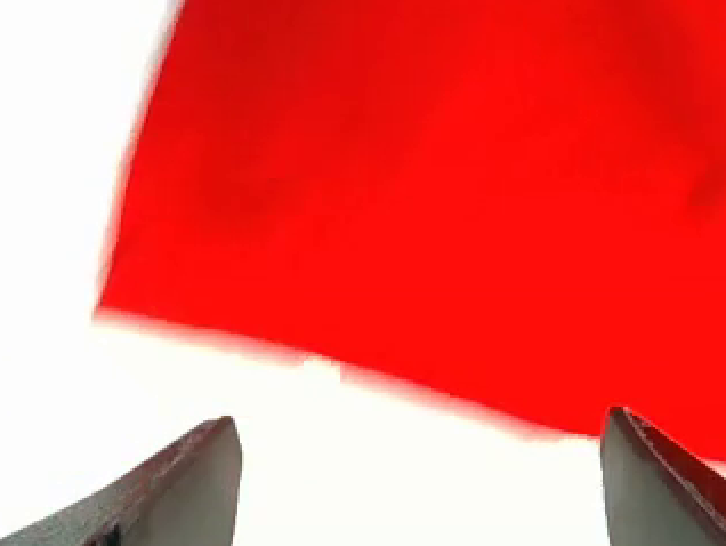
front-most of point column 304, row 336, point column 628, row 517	Point column 628, row 517
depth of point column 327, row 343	22 cm
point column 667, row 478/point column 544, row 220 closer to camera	Point column 667, row 478
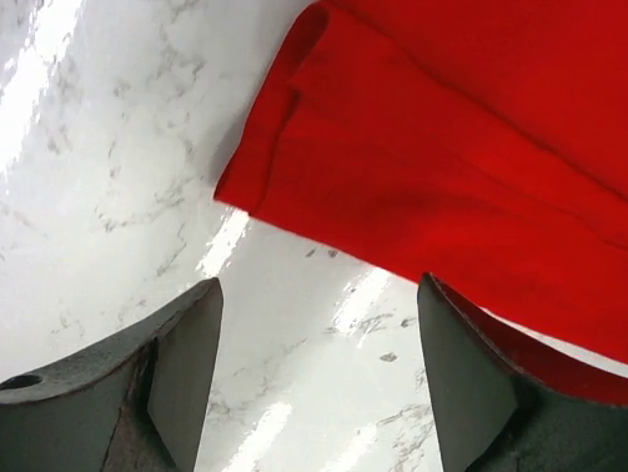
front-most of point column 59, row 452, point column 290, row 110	Point column 59, row 452
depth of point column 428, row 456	35 cm
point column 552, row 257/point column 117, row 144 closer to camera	Point column 117, row 144
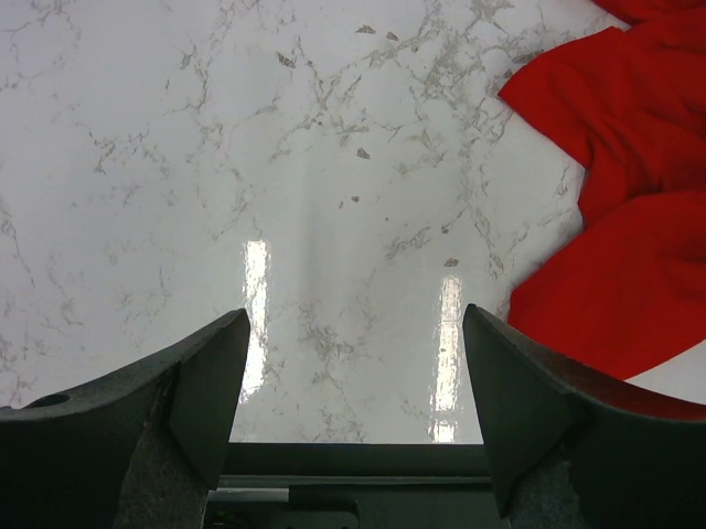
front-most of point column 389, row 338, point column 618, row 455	Point column 618, row 455
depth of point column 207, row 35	31 cm
